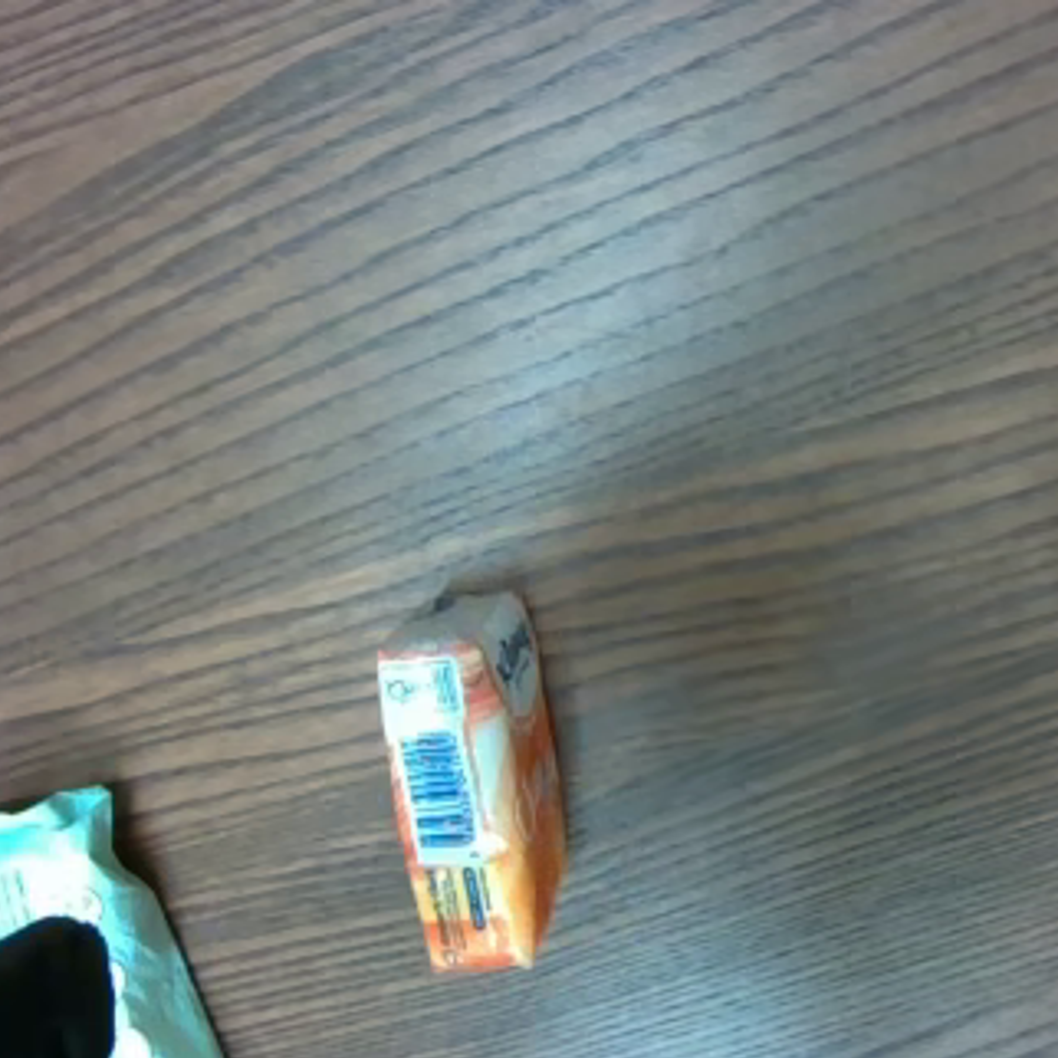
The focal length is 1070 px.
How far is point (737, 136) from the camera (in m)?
0.249
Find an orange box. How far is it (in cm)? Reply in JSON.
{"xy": [461, 694], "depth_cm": 22.0}
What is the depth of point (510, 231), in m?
0.255
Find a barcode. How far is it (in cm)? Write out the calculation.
Pixel: (438, 793)
Endpoints: (428, 733), (449, 849)
Span in pixels = √((449 - 428)² + (849 - 733)²) = 118 px
True span ≈ 2.5 cm
Depth = focal length × true span / span in pixels = 1070 × 2.5 / 118 = 22.7 cm
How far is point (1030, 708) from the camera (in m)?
0.269
